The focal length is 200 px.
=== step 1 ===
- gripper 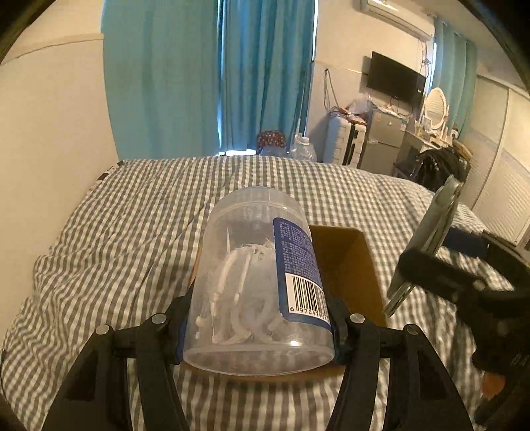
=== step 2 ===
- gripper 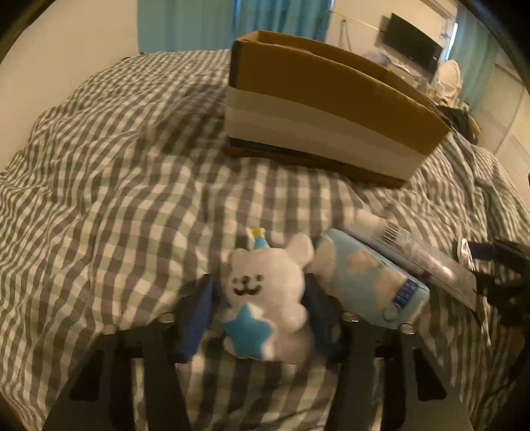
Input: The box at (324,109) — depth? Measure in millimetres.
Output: approx. 132 millimeters
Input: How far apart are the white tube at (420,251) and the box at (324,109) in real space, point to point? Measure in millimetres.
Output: approx. 122 millimeters
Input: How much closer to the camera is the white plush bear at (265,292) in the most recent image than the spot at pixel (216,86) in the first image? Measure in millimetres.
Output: 1564 millimeters
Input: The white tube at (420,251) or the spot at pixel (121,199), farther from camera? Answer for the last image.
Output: the spot at pixel (121,199)
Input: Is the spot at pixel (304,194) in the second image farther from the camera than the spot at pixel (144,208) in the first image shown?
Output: no
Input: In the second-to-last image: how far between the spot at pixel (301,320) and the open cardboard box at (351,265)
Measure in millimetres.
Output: approx. 247 millimeters
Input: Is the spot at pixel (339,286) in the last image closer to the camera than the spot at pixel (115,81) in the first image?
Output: yes
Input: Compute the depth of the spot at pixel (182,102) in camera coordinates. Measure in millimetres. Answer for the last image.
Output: approx. 209 millimeters
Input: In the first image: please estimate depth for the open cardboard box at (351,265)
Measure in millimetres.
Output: approx. 280 millimeters
